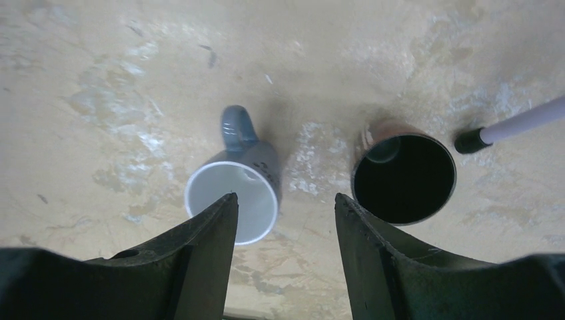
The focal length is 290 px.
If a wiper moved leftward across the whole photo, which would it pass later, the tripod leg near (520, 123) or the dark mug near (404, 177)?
The dark mug
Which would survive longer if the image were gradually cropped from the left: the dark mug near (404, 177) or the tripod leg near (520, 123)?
The tripod leg
